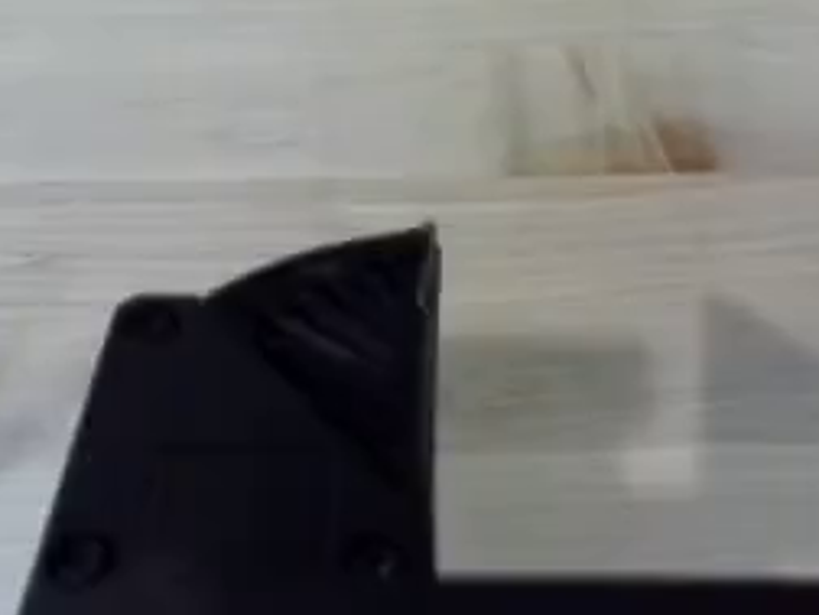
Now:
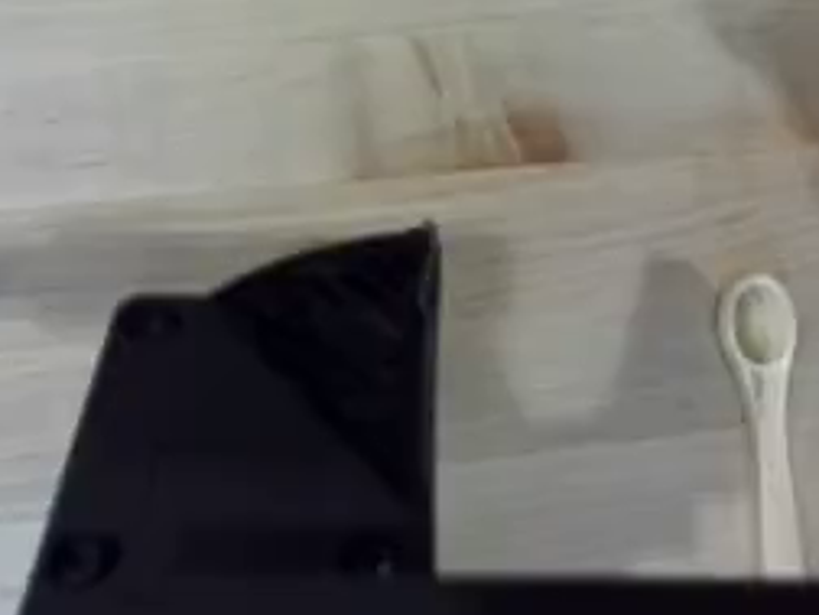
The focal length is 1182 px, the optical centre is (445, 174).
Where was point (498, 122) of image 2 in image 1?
[647, 130]
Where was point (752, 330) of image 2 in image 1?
out of view
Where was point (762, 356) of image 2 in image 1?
out of view
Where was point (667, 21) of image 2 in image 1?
[817, 46]
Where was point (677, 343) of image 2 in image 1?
[816, 354]
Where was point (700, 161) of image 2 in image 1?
out of view
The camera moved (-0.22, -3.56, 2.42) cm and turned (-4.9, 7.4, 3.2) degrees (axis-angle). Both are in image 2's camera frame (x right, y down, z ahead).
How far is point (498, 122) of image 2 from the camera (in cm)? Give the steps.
Same point in image 1: (647, 130)
Lens distortion: small
Corrected for the turn = (647, 130) rotated by (4.9, -7.4, -3.2) degrees = (488, 22)
Disparity in y = 22 - 122 = -100 px
Pixels from centre = 22 - 174 = -152 px
Depth = (focal length · move down - pixels from centre · move ahead) / disparity = (1182 · (-3.56) - (-152) · 2.42) / (-100) = (-4207.92 - (-367.84)) / (-100) = -3840.08 / (-100) = 38.4 cm
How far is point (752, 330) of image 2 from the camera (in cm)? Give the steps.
Same point in image 1: out of view, so can't triangulate
Depth ≈ 39.4 cm
